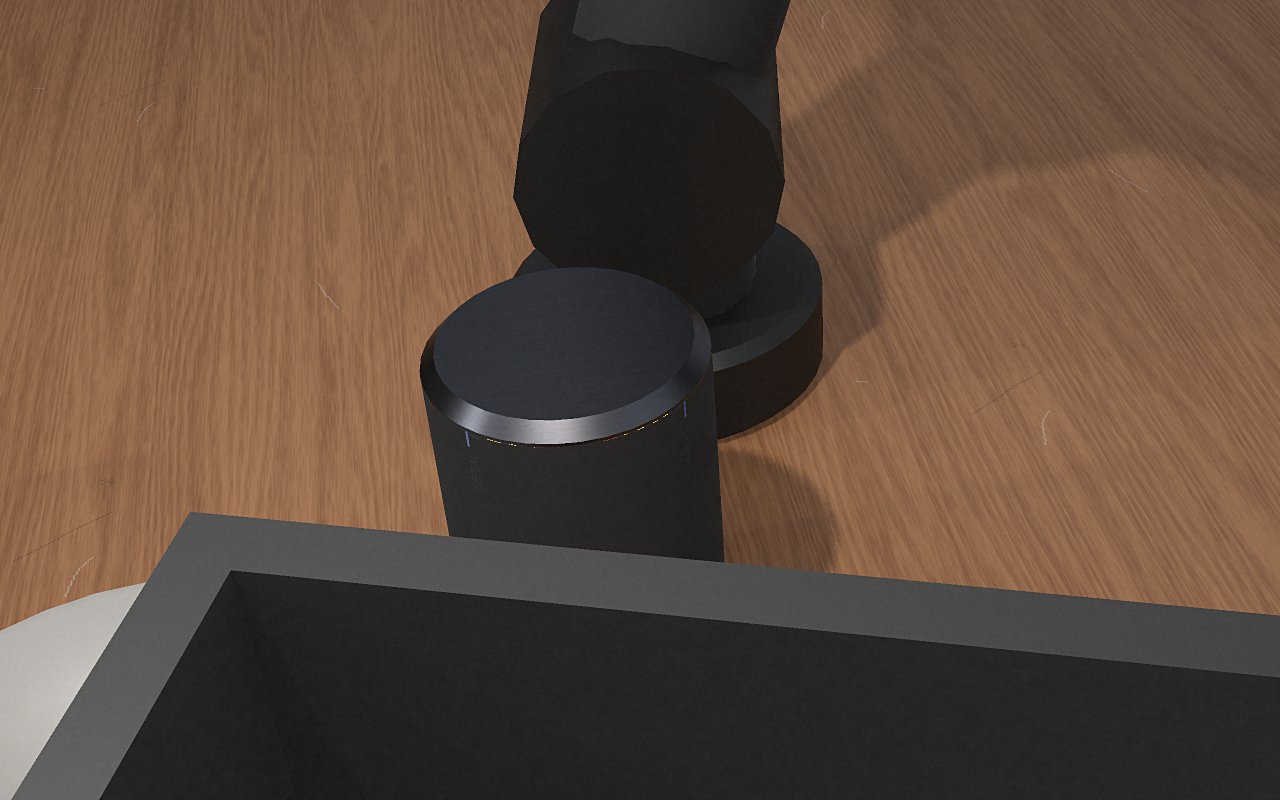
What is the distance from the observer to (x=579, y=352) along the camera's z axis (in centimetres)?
44.9

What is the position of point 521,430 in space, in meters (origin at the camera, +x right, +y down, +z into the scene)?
(-0.028, 0.007, 0.429)

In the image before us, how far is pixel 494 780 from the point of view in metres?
0.242

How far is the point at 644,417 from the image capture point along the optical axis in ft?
1.414

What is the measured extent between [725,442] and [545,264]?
0.296 ft

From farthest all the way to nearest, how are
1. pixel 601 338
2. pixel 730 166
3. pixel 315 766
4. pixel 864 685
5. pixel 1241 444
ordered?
1. pixel 1241 444
2. pixel 730 166
3. pixel 601 338
4. pixel 315 766
5. pixel 864 685

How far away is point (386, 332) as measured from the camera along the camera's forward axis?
2.153ft

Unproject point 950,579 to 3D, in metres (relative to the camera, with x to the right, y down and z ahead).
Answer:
(0.092, 0.053, 0.533)

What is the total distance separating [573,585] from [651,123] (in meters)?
0.321

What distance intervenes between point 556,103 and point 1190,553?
22.9 cm

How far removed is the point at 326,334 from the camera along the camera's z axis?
25.91 inches

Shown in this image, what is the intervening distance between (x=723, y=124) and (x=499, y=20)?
35.9cm

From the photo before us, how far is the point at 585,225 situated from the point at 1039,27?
0.348m

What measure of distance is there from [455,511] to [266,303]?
24.4cm

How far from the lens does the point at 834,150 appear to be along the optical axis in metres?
0.737

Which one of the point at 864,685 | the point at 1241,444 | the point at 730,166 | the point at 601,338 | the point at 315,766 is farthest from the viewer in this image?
the point at 1241,444

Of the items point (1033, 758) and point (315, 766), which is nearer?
point (1033, 758)

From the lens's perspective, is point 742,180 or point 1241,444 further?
point 1241,444

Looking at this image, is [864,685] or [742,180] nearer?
[864,685]

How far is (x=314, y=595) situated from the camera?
0.746ft

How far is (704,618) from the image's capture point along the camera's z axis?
0.705ft

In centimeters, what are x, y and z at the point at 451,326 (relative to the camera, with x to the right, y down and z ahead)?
(-4.8, -1.9, 46.2)

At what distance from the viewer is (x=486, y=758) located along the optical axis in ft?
0.787
